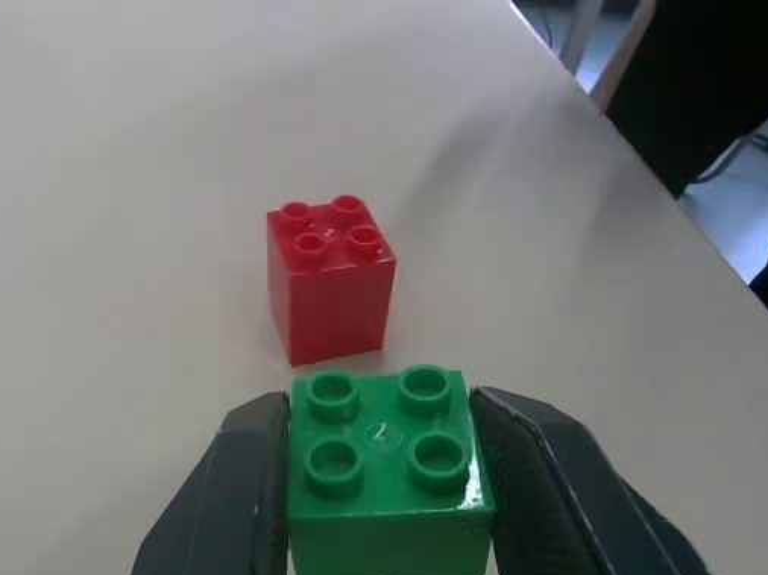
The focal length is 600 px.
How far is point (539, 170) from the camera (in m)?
0.263
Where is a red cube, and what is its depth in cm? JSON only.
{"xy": [331, 279], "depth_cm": 16.6}
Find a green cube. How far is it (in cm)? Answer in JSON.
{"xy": [386, 509], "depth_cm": 8.6}
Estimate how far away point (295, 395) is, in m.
0.104
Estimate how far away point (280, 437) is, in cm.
8.4
